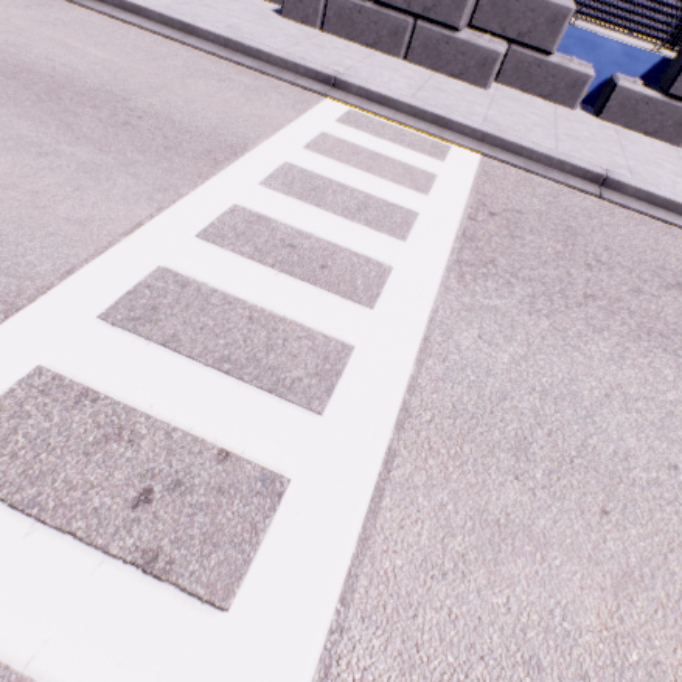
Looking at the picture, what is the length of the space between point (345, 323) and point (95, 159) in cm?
343

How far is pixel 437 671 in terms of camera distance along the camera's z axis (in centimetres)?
263

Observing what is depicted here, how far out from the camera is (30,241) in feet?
13.7

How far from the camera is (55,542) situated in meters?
2.62

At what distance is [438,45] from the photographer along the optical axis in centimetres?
1040

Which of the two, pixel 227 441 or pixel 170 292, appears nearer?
pixel 227 441

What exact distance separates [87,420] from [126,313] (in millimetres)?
1026

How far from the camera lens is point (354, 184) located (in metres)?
6.46

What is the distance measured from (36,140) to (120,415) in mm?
3907

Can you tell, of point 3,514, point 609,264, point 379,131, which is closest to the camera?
point 3,514

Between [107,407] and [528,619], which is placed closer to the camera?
[528,619]

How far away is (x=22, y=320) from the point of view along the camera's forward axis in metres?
3.58

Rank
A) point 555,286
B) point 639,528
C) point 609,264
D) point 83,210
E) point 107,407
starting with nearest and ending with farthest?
point 107,407 < point 639,528 < point 83,210 < point 555,286 < point 609,264

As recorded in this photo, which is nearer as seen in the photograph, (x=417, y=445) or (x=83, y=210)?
(x=417, y=445)

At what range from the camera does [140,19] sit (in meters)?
9.08

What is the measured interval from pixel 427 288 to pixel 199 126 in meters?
3.92

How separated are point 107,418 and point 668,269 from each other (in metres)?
7.24

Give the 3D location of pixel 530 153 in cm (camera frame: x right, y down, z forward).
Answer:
(327, -326, 851)

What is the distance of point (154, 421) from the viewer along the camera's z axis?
3262 millimetres

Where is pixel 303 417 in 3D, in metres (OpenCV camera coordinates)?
(-0.27, 0.54, 3.58)

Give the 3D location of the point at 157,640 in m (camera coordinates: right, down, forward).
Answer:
(-0.88, 1.44, 2.43)

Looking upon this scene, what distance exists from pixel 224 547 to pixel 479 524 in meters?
1.64

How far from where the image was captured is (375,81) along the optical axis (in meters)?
9.12
